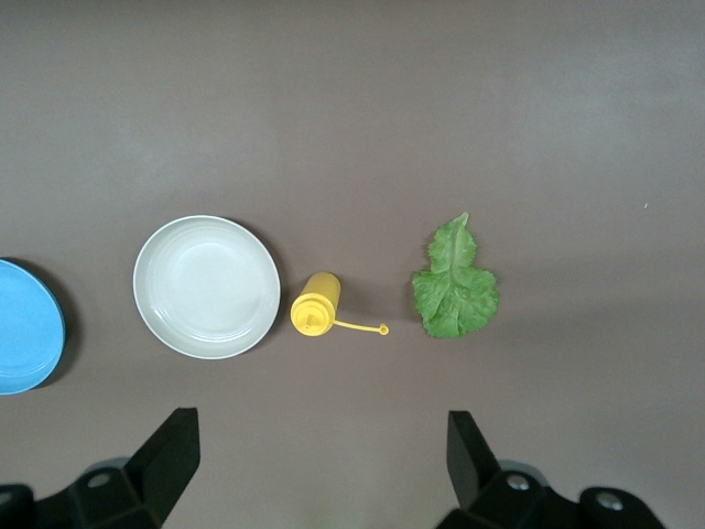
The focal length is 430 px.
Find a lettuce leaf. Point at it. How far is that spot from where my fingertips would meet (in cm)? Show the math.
Where the fingertips would meet: at (327, 421), depth: about 16.4 cm
Lettuce leaf: at (456, 297), depth: about 57.7 cm
Forward = object depth - fingertip depth = 57.7 - 16.4 = 41.3 cm
Right of the fingertips: about 14.8 cm
Down from the fingertips: about -1.8 cm
Straight-line distance = sqrt(forward^2 + right^2 + down^2) = sqrt(41.3^2 + 14.8^2 + (-1.8)^2) = 43.9 cm
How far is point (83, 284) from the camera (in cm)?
59.7
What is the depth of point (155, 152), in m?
0.564
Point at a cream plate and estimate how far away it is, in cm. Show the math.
Position in the image: (206, 289)
Edges: (133, 287), (279, 287)
Size in pixels = 279 - 133 = 146 px
Actual size: about 19.6 cm
Distance from the camera = focal length * actual size / size in pixels = 430 * 19.6 / 146 = 57.7 cm
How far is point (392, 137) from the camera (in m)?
0.557
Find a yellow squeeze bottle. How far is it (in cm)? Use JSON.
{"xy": [314, 308], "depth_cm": 44.0}
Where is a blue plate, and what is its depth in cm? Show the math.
Position in the image: (33, 331)
Edges: (32, 274), (32, 387)
Size in pixels = 387 - 274 = 113 px
Actual size: about 15.9 cm
Distance from the camera = focal length * actual size / size in pixels = 430 * 15.9 / 113 = 60.5 cm
